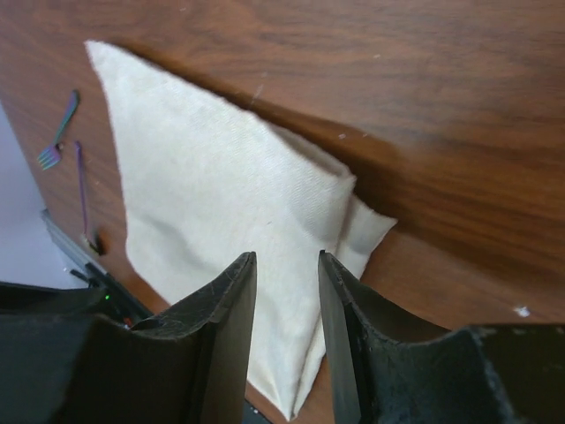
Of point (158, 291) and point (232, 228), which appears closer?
point (232, 228)

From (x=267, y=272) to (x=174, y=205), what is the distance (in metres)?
0.11

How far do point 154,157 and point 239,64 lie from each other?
13.5 cm

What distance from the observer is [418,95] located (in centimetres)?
13.0

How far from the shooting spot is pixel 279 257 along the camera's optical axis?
21.9cm

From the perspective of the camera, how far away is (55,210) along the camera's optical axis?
62.4cm

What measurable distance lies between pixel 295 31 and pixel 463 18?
70mm

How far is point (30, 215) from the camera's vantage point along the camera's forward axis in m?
0.68

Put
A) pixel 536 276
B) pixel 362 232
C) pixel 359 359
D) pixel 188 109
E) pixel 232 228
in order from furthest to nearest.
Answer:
pixel 232 228 → pixel 188 109 → pixel 362 232 → pixel 536 276 → pixel 359 359

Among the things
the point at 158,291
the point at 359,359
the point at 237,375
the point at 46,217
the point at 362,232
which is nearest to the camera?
the point at 359,359

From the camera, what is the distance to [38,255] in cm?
72.1

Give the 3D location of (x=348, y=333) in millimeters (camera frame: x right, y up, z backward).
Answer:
(13, -25, -75)

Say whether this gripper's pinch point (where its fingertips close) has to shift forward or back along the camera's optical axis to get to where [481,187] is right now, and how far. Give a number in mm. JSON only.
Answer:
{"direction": "back", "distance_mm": 20}

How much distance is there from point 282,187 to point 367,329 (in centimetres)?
12.5

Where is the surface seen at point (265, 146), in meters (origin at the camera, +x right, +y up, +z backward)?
(-0.013, 0.038, -0.184)

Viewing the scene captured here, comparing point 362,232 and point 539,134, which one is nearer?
point 539,134

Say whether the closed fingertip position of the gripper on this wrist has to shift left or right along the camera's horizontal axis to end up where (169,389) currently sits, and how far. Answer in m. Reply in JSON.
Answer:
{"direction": "left", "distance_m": 0.017}

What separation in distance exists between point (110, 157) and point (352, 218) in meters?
0.29

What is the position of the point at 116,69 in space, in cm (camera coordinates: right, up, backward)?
(-12.7, 10.9, -25.2)

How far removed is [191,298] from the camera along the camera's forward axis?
94 mm

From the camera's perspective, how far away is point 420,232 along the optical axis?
15.5 cm

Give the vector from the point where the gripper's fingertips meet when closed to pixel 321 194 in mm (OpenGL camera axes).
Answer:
(16, 29, -14)

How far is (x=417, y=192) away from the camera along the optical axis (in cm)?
14.7

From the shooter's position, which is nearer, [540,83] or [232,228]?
[540,83]

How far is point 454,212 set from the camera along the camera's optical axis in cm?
14.1

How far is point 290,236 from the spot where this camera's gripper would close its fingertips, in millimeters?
53

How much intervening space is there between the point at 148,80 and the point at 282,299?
0.18 m
